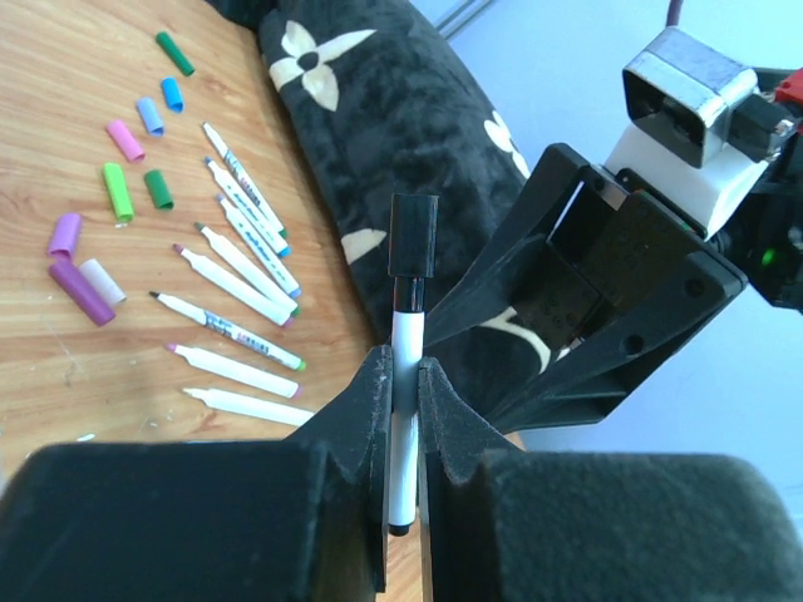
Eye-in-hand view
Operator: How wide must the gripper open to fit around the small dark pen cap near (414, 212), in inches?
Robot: 0.5
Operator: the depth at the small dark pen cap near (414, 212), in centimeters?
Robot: 13.2
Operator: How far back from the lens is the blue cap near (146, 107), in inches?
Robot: 15.8
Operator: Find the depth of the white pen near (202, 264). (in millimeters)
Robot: 368
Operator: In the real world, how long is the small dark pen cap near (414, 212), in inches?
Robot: 0.9
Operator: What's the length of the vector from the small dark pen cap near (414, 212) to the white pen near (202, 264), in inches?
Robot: 11.2
